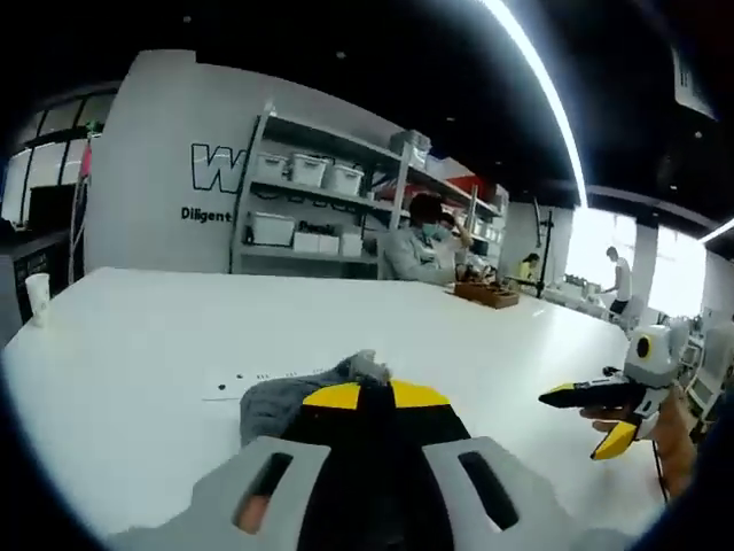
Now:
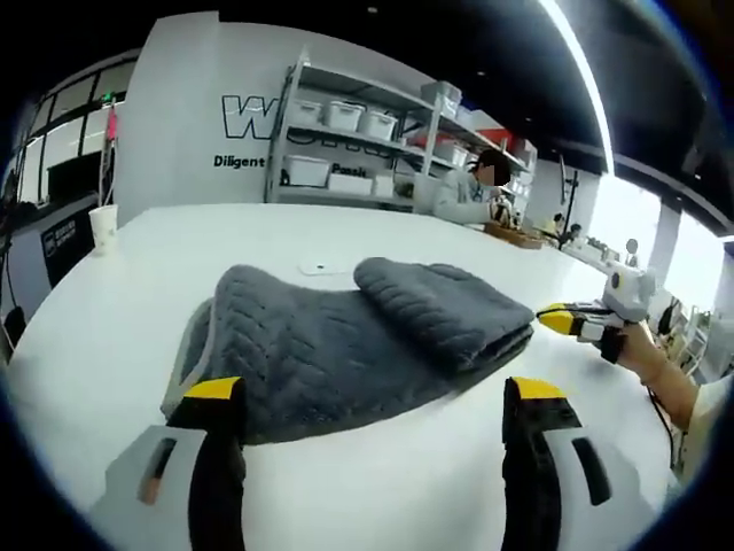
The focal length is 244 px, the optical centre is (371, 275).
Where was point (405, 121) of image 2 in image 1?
[373, 173]
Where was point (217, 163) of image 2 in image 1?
[184, 215]
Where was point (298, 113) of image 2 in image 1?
[263, 166]
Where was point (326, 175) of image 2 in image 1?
[291, 233]
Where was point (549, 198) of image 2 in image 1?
[523, 241]
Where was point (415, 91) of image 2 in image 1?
[384, 141]
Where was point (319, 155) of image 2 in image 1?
[285, 211]
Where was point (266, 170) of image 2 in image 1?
[232, 226]
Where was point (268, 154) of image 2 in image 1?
[234, 209]
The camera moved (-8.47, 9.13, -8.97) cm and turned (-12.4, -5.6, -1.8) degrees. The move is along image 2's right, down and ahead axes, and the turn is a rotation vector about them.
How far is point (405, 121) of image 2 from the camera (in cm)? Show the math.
In image 1: (373, 173)
Lens distortion: too large to triangulate
Depth ≈ 264.1 cm
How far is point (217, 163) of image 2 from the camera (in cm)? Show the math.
In image 1: (184, 215)
Lens distortion: too large to triangulate
Depth ≈ 182.3 cm
